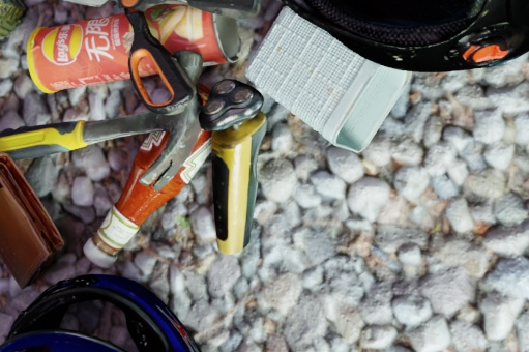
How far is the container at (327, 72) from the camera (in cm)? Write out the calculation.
Edges: (260, 45), (386, 117)
Actual size ≈ 13.1 cm
Size in pixels = √((386 − 260)² + (117 − 45)²) = 145 px
Focal length ≈ 950 px
Depth = focal length × actual size / size in pixels = 950 × 13.1 / 145 = 85.8 cm
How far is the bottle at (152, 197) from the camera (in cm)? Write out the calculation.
Edges: (201, 128), (95, 265)
Actual size ≈ 17.0 cm
Size in pixels = √((201 − 95)² + (265 − 128)²) = 173 px
Depth = focal length × actual size / size in pixels = 950 × 17.0 / 173 = 93.4 cm
